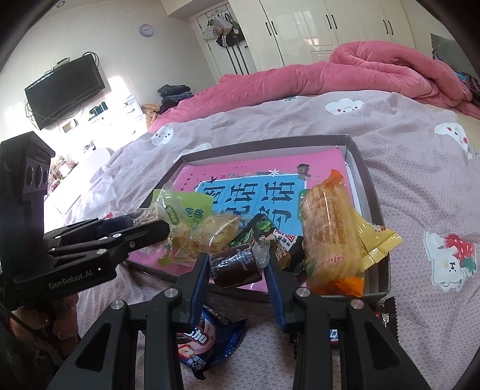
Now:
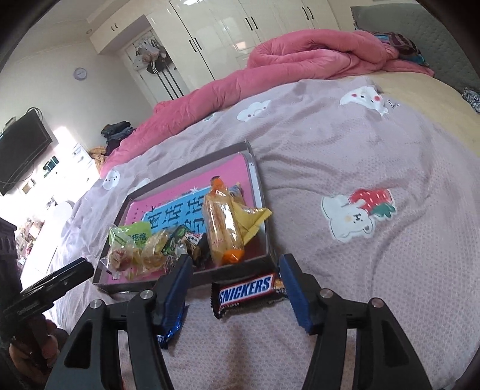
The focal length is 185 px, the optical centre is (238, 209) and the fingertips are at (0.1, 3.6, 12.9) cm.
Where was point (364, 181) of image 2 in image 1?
[457, 227]
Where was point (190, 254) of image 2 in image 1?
[275, 261]
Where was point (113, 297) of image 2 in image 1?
[135, 277]
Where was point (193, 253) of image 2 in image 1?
[280, 261]
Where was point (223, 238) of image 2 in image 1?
[342, 256]
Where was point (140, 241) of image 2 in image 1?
[192, 218]
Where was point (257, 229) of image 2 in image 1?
[383, 256]
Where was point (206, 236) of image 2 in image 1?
[302, 243]
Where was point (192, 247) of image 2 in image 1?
[281, 253]
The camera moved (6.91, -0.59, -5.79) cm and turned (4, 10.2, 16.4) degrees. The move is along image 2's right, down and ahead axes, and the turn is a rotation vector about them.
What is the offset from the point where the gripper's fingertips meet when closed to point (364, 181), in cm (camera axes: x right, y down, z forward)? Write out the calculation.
In image 1: (457, 227)
Lens distortion: too large to triangulate
Estimated depth ≈ 18.8 cm
Right of the camera ≈ 15.6 cm
Down from the camera ≈ -3.5 cm
Offset = (right, down, depth) - fingertips = (15.6, -3.5, 18.8) - (0.1, 3.6, 12.9) = (15.5, -7.1, 5.9) cm
If I closed now, would that point be between the fingertips? no
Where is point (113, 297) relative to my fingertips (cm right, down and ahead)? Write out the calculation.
In image 1: (135, 277)
Lens distortion: too large to triangulate
Estimated depth ≈ 22.4 cm
Right of the camera ≈ -20.1 cm
Down from the camera ≈ 14.2 cm
Offset = (right, down, depth) - fingertips = (-20.1, 14.2, 22.4) - (0.1, 3.6, 12.9) = (-20.2, 10.6, 9.5) cm
If I closed now, would that point be between the fingertips? no
